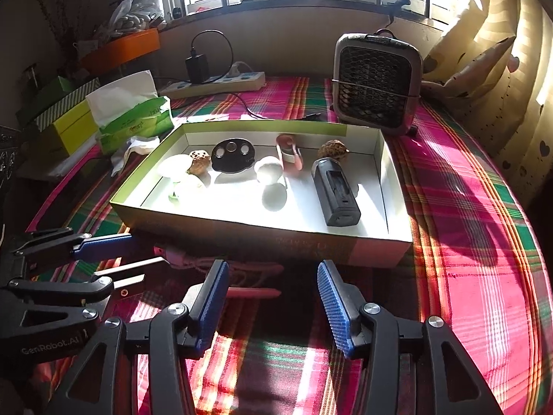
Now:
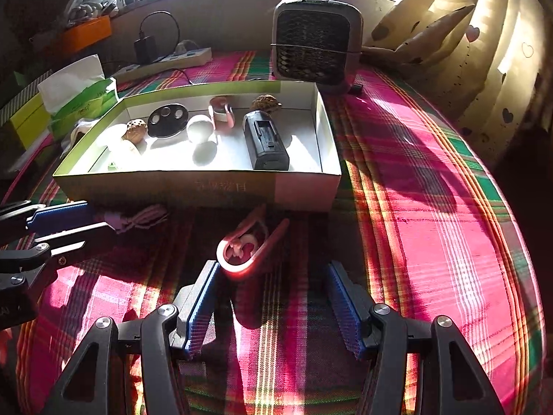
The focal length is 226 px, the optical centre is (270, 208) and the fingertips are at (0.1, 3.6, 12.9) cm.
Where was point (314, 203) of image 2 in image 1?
[382, 262]
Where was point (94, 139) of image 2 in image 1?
[153, 165]
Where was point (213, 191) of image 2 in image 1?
[291, 245]
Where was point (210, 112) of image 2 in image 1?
[279, 152]
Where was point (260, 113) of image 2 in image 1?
[330, 160]
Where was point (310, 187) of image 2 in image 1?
[382, 250]
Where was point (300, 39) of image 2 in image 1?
[363, 78]
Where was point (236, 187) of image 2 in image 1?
[316, 245]
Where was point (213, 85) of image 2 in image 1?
[277, 121]
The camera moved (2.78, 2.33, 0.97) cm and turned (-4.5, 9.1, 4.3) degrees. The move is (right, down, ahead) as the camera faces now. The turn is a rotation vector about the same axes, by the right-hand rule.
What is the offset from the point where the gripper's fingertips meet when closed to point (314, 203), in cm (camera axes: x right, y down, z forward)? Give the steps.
Match in image 1: (382, 262)
Lens distortion: too large to triangulate
Depth by eye: about 14.2 cm
Right of the camera = (x - centre x) * depth / focal length = (314 - 270) * 14.2 / 226 = 2.8 cm
Down from the camera = (y - centre y) * depth / focal length = (203 - 208) * 14.2 / 226 = -0.3 cm
Offset = (right, down, depth) - fingertips = (2.8, -0.3, 14.2) - (0.1, 3.6, 12.9) = (2.7, -3.9, 1.3) cm
Is that point where the fingertips would close? no
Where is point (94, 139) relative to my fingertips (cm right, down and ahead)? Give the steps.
Match in image 1: (153, 165)
Lens distortion: too large to triangulate
Depth by eye: about 18.4 cm
Right of the camera: about -19.4 cm
Down from the camera: about -7.7 cm
Offset = (right, down, depth) - fingertips = (-19.4, -7.7, 18.4) - (0.1, 3.6, 12.9) = (-19.5, -11.3, 5.5) cm
Is that point where the fingertips would close? no
